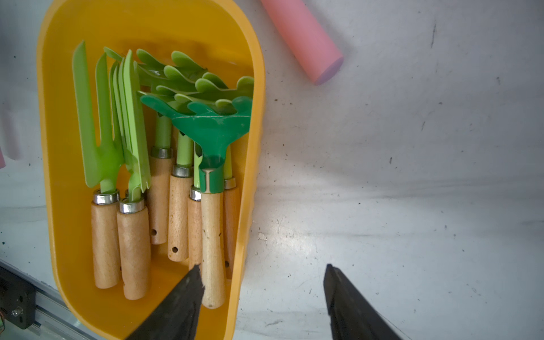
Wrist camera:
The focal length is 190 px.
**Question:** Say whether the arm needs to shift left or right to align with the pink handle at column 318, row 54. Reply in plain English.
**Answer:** In this image, the pink handle at column 318, row 54 sits on the gripper's right.

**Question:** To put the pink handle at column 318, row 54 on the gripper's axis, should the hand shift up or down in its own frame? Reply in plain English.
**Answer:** For pointing at the pink handle at column 318, row 54, the required vertical shift in the tool frame is up.

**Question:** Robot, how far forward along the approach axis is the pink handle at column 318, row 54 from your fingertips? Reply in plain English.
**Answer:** The fingertips would draw even with the pink handle at column 318, row 54 after a forward move of 89 millimeters.

